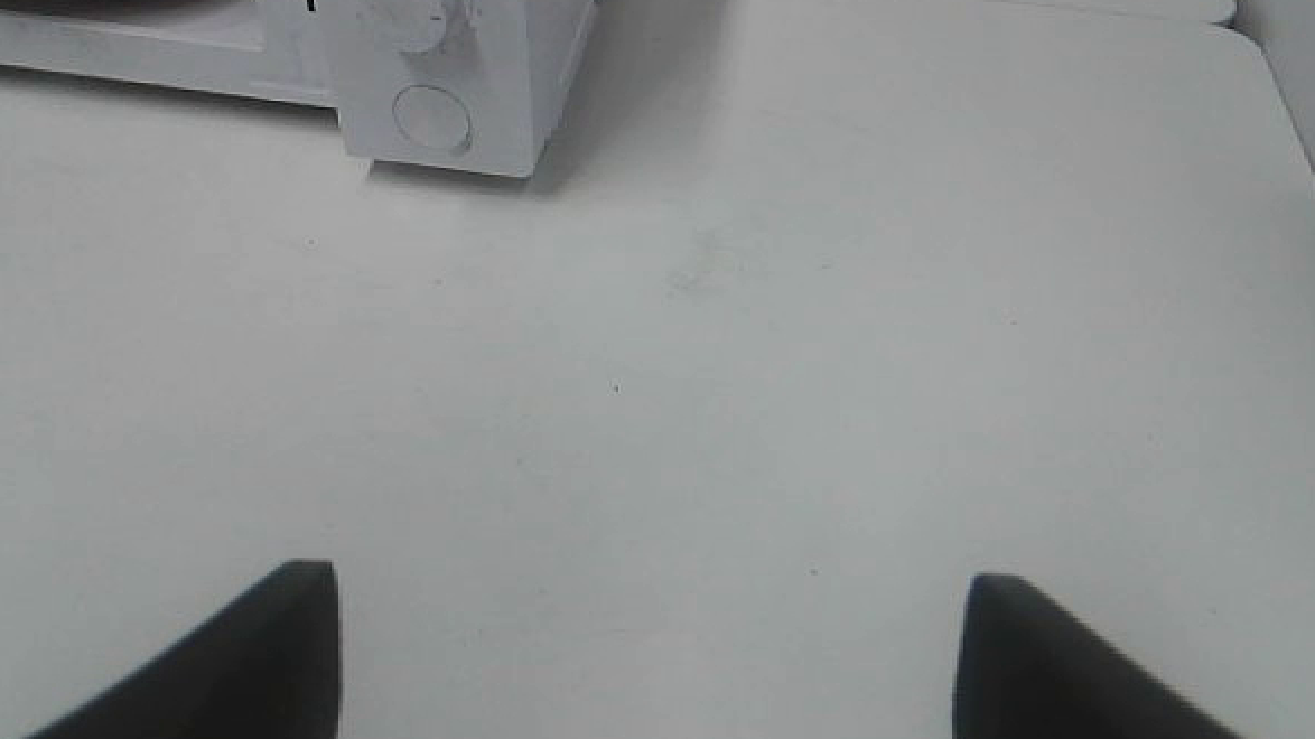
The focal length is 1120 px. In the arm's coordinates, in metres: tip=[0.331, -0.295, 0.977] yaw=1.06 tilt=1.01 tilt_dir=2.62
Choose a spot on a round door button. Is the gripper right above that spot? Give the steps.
Round door button: at (428, 115)
Going straight down, the gripper lands: below the picture
Offset right in the picture ~ -0.094 m
Offset up in the picture ~ 0.350 m
Picture right, in the arm's axes = (cos(yaw), sin(yaw)) = (cos(1.06), sin(1.06)) = (0.489, 0.872)
Picture up, in the arm's axes = (-sin(yaw), cos(yaw)) = (-0.872, 0.489)
Move = offset right * picture right + offset up * picture up = -0.094 * (0.489, 0.872) + 0.350 * (-0.872, 0.489) = (-0.351, 0.089) m
New position = tip + move = (0.331, -0.295) + (-0.351, 0.089) = (-0.020, -0.206) m
Length of the move = sqrt((-0.351)**2 + 0.089**2) = 0.362 m
Lined up (within 0.02 m)? 0.362 >= 0.02, so no
